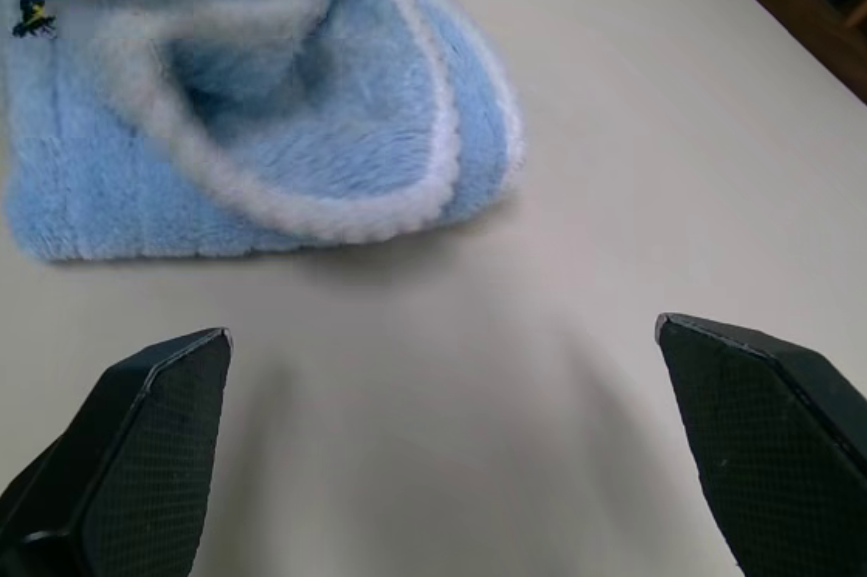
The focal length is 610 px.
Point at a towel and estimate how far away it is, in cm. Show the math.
Location: (318, 98)
Edges: (3, 100), (511, 90)
Size in pixels = sqrt((511 - 3)^2 + (100 - 90)^2) = 508 px
Real size ≈ 12.5 cm
Distance from the camera = focal length * real size / size in pixels = 610 * 12.5 / 508 = 15.0 cm
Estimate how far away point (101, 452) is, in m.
0.063
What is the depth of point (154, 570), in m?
0.070
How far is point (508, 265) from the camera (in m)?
0.172
